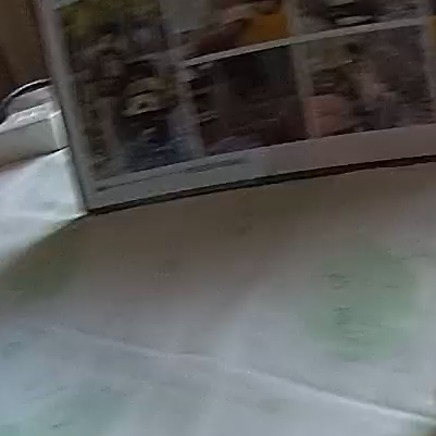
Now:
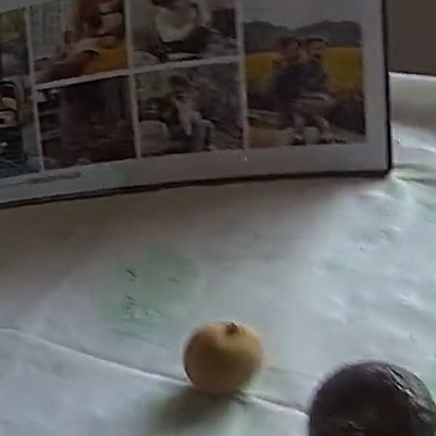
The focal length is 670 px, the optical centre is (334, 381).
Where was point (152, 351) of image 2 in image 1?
[386, 379]
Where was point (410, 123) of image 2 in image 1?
out of view
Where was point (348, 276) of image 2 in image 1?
out of view
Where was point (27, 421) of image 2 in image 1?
out of view
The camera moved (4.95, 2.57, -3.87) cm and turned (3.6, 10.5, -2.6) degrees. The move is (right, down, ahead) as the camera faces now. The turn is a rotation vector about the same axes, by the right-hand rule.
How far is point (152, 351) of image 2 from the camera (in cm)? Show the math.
Match in image 1: (386, 379)
Lens distortion: too large to triangulate
Depth ~ 26.2 cm
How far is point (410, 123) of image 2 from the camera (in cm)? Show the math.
Match in image 1: out of view, so can't triangulate
Depth ~ 41.4 cm
